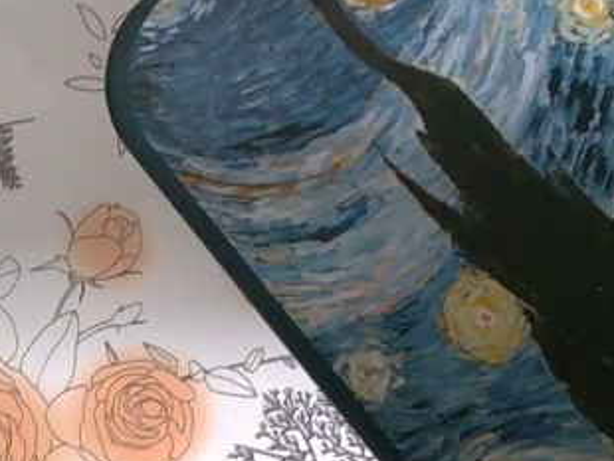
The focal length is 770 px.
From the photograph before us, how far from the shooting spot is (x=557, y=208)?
0.350ft

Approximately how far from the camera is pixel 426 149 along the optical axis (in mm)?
110

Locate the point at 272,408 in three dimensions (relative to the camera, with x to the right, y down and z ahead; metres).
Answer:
(-0.008, 0.040, 0.173)

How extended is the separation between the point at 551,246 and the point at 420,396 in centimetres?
2.8

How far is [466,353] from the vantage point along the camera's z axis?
0.108m

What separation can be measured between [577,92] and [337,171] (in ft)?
0.116

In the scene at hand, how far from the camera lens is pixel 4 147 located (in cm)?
18.1

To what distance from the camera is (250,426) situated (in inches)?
6.84

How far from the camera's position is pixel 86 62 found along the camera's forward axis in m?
0.180

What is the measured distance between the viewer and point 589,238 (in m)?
0.106

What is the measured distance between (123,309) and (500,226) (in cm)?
10.0

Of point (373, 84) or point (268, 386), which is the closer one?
point (373, 84)

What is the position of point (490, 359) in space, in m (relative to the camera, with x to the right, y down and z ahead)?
(0.025, 0.018, 0.107)

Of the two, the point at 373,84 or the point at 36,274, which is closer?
the point at 373,84

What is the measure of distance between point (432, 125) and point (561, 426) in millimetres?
45

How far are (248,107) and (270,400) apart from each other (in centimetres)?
8.2

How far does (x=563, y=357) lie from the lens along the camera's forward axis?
10.5 cm

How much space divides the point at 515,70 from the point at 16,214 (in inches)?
4.83

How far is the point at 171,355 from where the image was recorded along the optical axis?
0.578ft

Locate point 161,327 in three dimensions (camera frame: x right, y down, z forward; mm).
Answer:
(-33, 22, 176)

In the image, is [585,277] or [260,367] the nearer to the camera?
[585,277]
